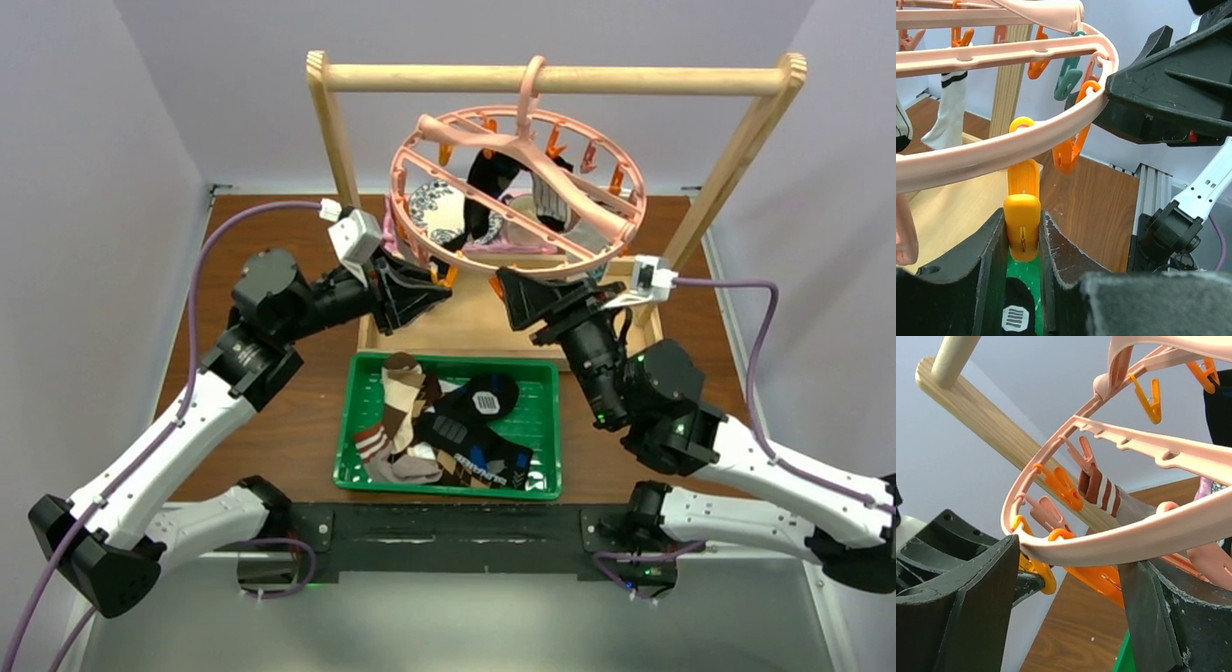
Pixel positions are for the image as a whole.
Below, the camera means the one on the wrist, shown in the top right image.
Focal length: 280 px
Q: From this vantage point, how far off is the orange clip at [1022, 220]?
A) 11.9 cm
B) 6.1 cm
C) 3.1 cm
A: A
